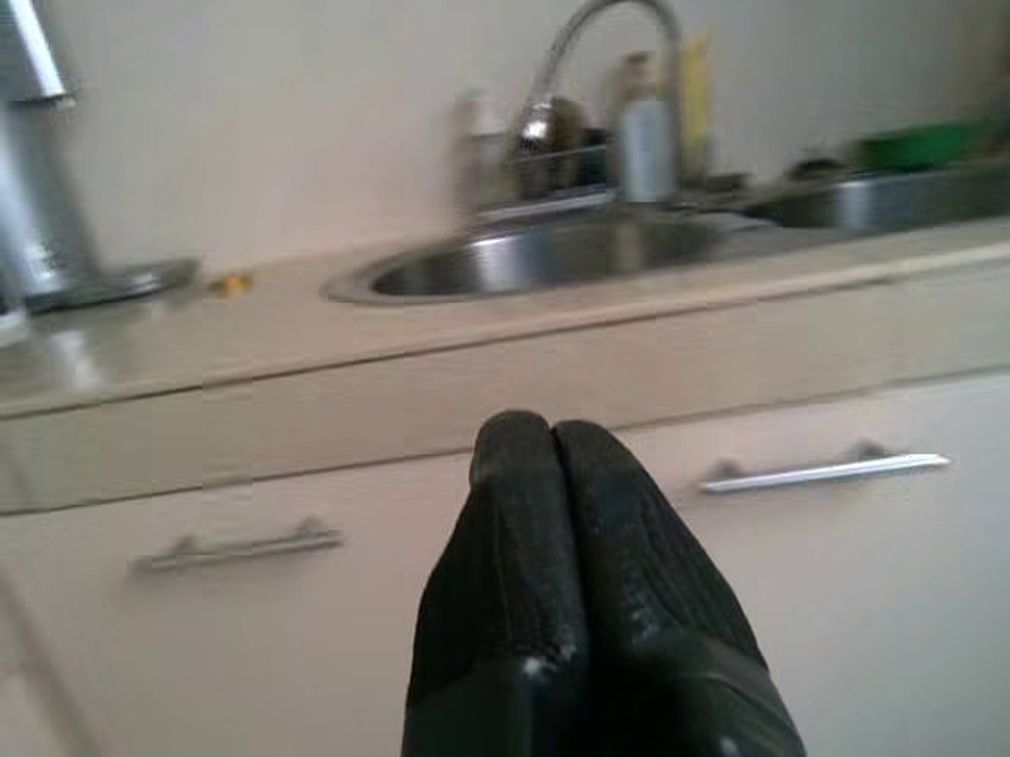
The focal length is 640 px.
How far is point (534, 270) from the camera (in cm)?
81.7
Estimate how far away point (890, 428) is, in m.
0.398
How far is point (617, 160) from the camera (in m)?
0.827
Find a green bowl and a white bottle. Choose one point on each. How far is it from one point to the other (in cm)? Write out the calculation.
Green bowl: pixel (923, 149), depth: about 79.8 cm
White bottle: pixel (643, 130), depth: about 80.6 cm
Gap across the image: about 35.4 cm
Depth gap = 80.6 - 79.8 = 0.8 cm
Total distance = sqrt(gap across the image^2 + depth gap^2) = sqrt(35.4^2 + 0.8^2) = 35.4 cm
